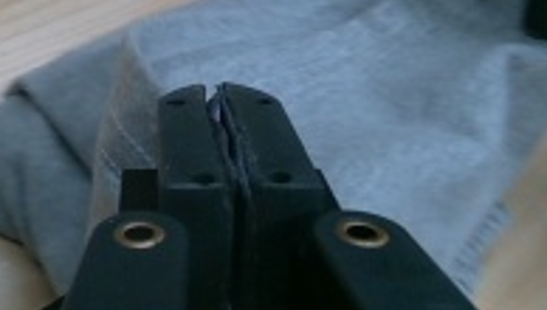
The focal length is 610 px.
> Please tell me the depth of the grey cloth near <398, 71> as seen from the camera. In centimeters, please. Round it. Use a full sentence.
The grey cloth near <398, 71> has a depth from the camera of 22 centimeters.
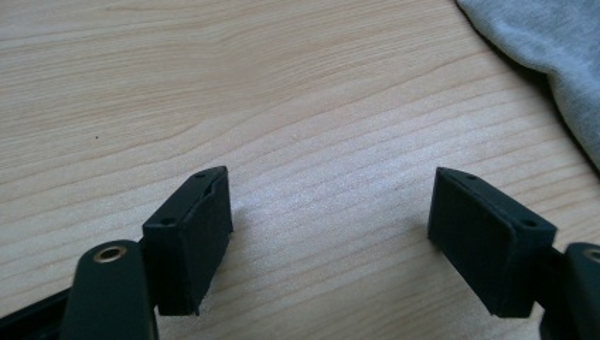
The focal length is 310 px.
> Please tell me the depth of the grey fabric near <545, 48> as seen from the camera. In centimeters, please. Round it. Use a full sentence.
The grey fabric near <545, 48> has a depth from the camera of 14 centimeters.
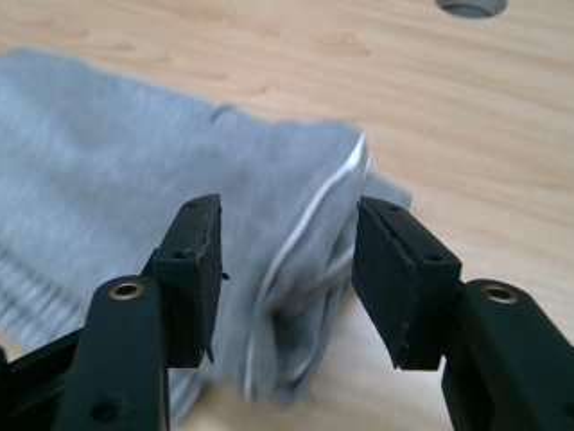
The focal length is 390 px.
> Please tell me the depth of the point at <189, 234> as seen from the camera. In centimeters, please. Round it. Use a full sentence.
The point at <189, 234> has a depth from the camera of 8 centimeters.
